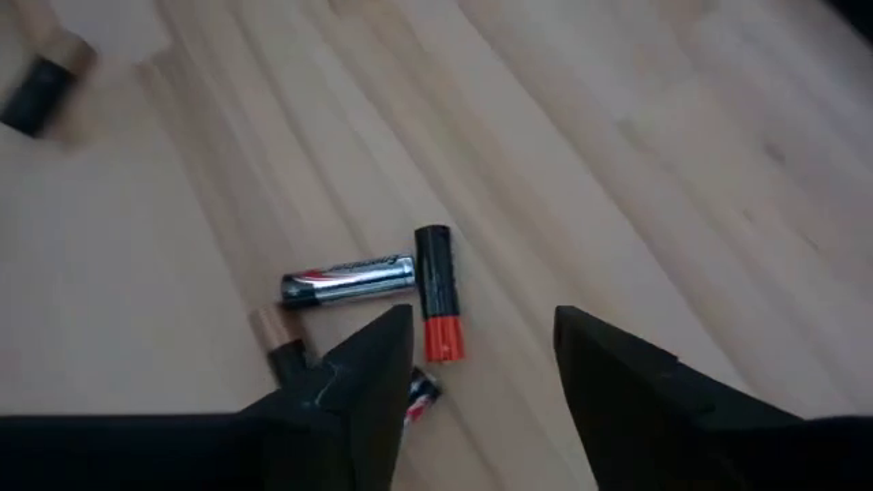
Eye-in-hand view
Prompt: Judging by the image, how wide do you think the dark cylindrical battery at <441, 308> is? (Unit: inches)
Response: 0.5 in

